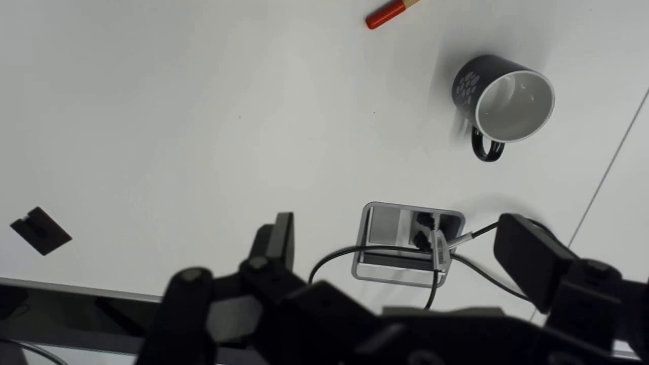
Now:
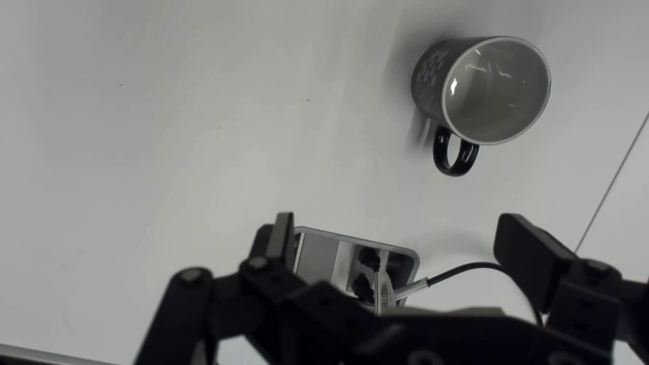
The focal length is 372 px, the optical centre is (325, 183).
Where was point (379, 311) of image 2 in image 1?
[436, 258]
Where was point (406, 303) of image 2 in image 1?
[455, 251]
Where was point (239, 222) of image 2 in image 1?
[327, 201]
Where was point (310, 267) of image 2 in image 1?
[379, 229]
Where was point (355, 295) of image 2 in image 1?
[416, 247]
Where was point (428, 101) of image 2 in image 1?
[465, 112]
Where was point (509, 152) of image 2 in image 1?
[532, 134]
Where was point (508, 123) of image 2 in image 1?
[527, 123]
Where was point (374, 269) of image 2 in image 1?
[430, 228]
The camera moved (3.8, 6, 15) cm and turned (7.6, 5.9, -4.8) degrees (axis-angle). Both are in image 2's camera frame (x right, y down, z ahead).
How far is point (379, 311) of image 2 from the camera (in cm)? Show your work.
In image 1: (436, 258)
Lens distortion: small
With the camera's turn undone = (436, 258) rotated by (-7.6, -5.9, 4.8) degrees = (390, 316)
Shift in x = 390 - 379 = 11 px
Pixels from centre = 390 - 325 = 65 px
Depth = (focal length × move right - pixels from centre × move ahead) / shift = (372 × 3.8 - 65 × 15) / 11 = (1413.6 - 975) / 11 = 438.6 / 11 = 39.9 cm
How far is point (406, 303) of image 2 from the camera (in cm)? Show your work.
In image 1: (455, 251)
Lens distortion: small
With the camera's turn undone = (455, 251) rotated by (-7.6, -5.9, 4.8) degrees = (409, 310)
Shift in y = 310 - 303 = 7 px, too small to triangulate
Depth by eye ≈ 47.1 cm
